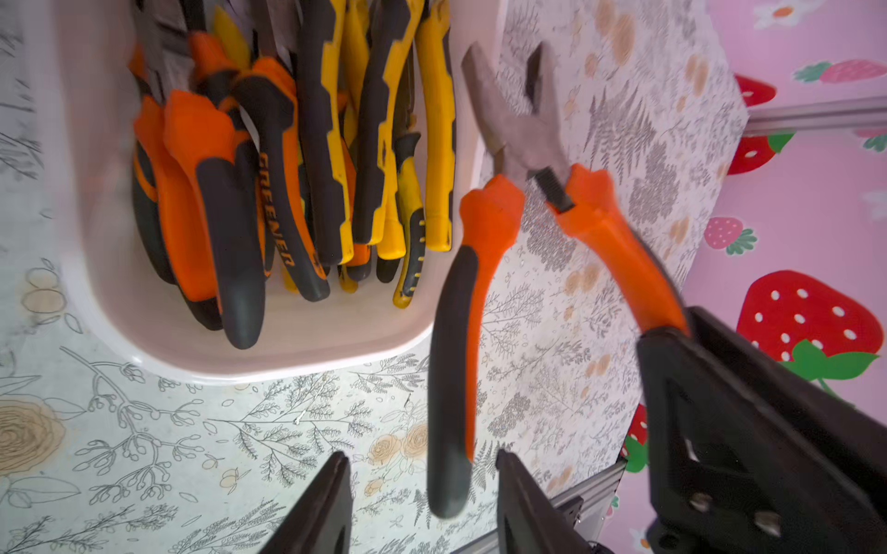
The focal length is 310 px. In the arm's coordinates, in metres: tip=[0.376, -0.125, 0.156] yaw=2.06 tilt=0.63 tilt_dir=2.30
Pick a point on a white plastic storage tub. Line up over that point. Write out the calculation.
White plastic storage tub: pixel (349, 329)
Spot straight below the gripper: (433, 463)
Offset right in the picture ≈ 0.012 m (measured in the arm's xy plane; from this camera angle, the point appears left of the landing spot)
Offset up in the picture ≈ -0.002 m
Picture right, in the arm's axes = (cos(yaw), sin(yaw)) = (cos(2.06), sin(2.06)) = (-0.470, 0.883)
Picture up, in the arm's axes = (-sin(yaw), cos(yaw)) = (-0.883, -0.470)
Move = offset right × picture right + offset up × picture up = 0.012 × (-0.470, 0.883) + (-0.002) × (-0.883, -0.470) = (-0.004, 0.012) m
Target = tip + move = (0.376, -0.125) + (-0.004, 0.012) = (0.372, -0.113) m
Distance to move = √((-0.004)² + 0.012²) = 0.013 m
Lined up already (within 0.02 m)? 0.013 < 0.02, so yes
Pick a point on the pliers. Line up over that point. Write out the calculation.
Pliers: pixel (522, 139)
Spot straight below the gripper: (433, 463)
Offset right in the picture ≈ 0.059 m
Offset up in the picture ≈ 0.090 m
Picture right, in the arm's axes = (cos(yaw), sin(yaw)) = (cos(2.06), sin(2.06)) = (-0.470, 0.883)
Picture up, in the arm's axes = (-sin(yaw), cos(yaw)) = (-0.883, -0.470)
Move = offset right × picture right + offset up × picture up = 0.059 × (-0.470, 0.883) + 0.090 × (-0.883, -0.470) = (-0.107, 0.010) m
Target = tip + move = (0.376, -0.125) + (-0.107, 0.010) = (0.269, -0.115) m
Distance to move = √((-0.107)² + 0.010²) = 0.107 m
Lined up already (within 0.02 m)? 0.107 ≥ 0.02, so no
